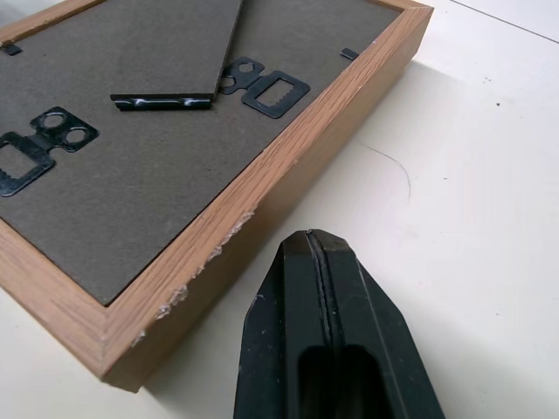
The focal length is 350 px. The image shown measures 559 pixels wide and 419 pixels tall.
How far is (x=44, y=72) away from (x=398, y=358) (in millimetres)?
129

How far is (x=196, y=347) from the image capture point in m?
0.081

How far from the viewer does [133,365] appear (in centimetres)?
6.2

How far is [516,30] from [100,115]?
196 millimetres

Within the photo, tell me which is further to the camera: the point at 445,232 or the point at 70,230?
the point at 445,232

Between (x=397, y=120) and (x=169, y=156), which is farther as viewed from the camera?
(x=397, y=120)

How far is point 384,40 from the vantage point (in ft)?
0.391

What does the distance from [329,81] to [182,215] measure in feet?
0.208

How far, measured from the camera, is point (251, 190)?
0.079 m

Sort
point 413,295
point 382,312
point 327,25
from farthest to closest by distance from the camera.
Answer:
point 327,25
point 413,295
point 382,312

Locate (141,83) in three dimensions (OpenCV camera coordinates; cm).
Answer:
(-3.9, -3.7, 10.0)

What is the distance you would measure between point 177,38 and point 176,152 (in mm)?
48

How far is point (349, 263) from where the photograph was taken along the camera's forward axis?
74mm

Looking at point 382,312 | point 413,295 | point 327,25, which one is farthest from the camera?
point 327,25

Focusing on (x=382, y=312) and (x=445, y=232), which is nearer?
(x=382, y=312)

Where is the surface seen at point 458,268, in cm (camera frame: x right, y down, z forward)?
(5.1, 1.7, 9.6)

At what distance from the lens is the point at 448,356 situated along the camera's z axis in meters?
0.081

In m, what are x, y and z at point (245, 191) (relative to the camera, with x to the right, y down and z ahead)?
(-0.007, -0.004, 0.079)

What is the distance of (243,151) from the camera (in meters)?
0.088

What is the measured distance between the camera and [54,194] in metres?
0.080

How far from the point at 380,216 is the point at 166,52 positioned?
0.084 meters

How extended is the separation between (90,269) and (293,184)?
0.172 ft

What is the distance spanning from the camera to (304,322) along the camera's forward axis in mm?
60
